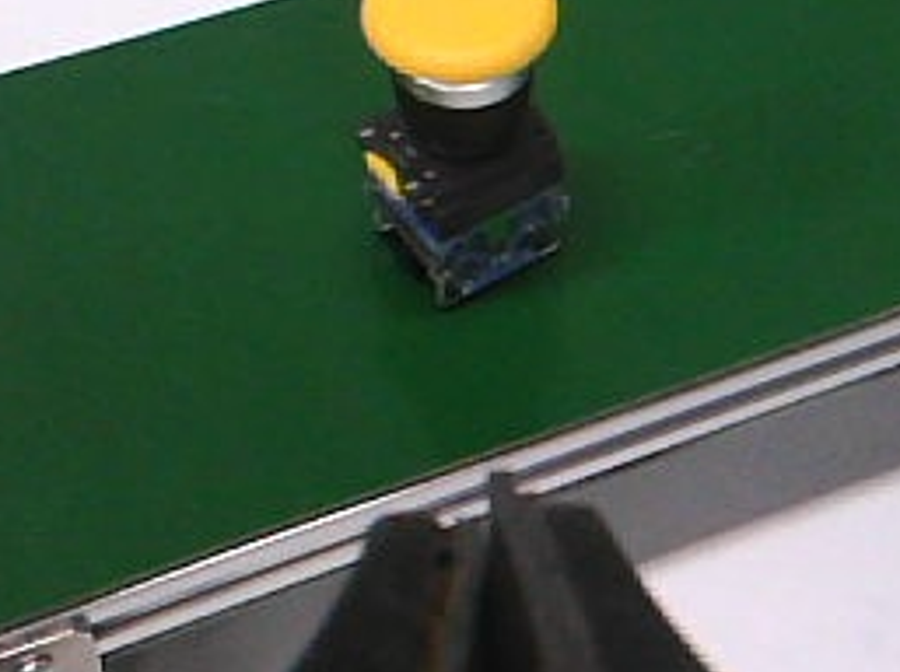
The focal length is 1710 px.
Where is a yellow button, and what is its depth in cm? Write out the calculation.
Pixel: (460, 12)
Endpoints: (362, 12), (555, 12)
Apparent size = 555 − 362 = 193 px
True size ≈ 3.6 cm
Depth = focal length × true size ÷ apparent size = 1710 × 3.6 ÷ 193 = 31.9 cm
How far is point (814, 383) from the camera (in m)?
0.380
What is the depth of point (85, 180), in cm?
40.2
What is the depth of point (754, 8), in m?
0.436
